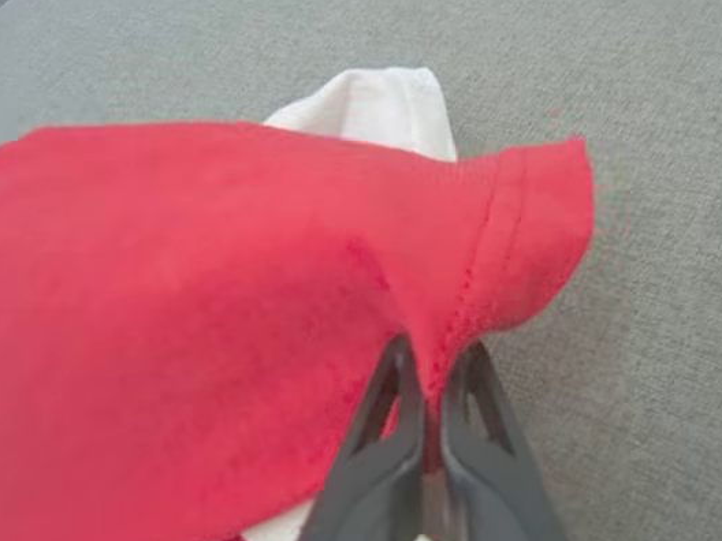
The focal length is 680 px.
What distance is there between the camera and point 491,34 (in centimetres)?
25.4

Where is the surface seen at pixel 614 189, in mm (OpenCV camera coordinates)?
(72, -24, 185)

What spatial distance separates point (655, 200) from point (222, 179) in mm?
114

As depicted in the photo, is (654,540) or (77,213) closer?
(654,540)

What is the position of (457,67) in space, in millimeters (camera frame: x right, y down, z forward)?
(35, -73, 247)

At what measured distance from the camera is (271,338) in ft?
0.430

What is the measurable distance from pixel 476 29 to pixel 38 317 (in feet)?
0.618

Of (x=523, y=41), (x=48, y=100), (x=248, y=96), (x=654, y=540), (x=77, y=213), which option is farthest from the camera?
(x=48, y=100)

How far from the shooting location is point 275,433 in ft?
0.444

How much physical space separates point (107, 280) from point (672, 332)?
0.127 meters

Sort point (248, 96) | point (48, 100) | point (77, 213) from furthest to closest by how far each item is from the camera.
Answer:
point (48, 100)
point (248, 96)
point (77, 213)

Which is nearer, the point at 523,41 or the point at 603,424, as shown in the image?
the point at 603,424

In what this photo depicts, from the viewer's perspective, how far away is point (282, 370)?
132mm

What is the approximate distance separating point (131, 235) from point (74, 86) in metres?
0.241

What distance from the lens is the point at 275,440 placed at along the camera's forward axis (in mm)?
135

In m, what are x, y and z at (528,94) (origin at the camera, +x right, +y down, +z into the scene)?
(0.056, -0.059, 0.224)

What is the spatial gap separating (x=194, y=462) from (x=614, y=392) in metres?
0.095

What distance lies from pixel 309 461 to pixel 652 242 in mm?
106

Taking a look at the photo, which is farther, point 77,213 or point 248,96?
point 248,96

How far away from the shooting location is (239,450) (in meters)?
0.137

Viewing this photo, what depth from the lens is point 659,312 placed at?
0.158 meters

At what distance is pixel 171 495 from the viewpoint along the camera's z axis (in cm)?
14.1

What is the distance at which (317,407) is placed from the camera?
0.433ft
